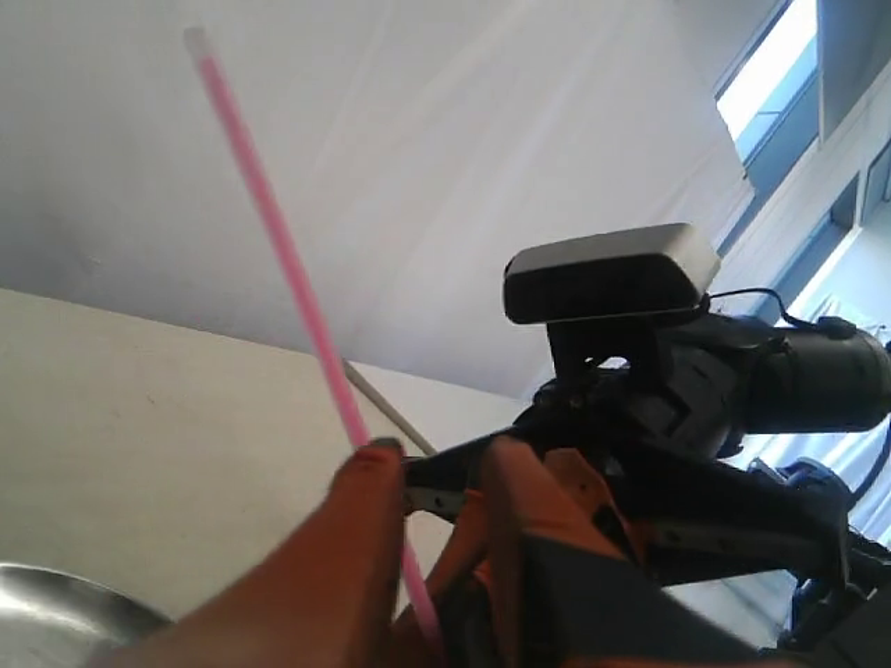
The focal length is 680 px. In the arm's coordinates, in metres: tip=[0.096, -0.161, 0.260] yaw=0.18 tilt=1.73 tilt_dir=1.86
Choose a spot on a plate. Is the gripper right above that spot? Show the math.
Plate: pixel (56, 613)
Spot straight below the gripper: below the image
Error right in the image ~ -0.075 m
Error up in the image ~ 0.253 m
Image right, in the arm's axes = (cos(yaw), sin(yaw)) = (cos(0.18), sin(0.18)) = (0.984, 0.179)
Image up, in the arm's axes = (-sin(yaw), cos(yaw)) = (-0.179, 0.984)
Move = error right * image right + error up * image up = -0.075 * (0.984, 0.179) + 0.253 * (-0.179, 0.984) = (-0.119, 0.236) m
New position = tip + move = (0.096, -0.161) + (-0.119, 0.236) = (-0.023, 0.075) m
Length of the move = sqrt((-0.119)**2 + 0.236**2) = 0.264 m
Lined up (within 0.02 m)? 0.264 >= 0.02, so no
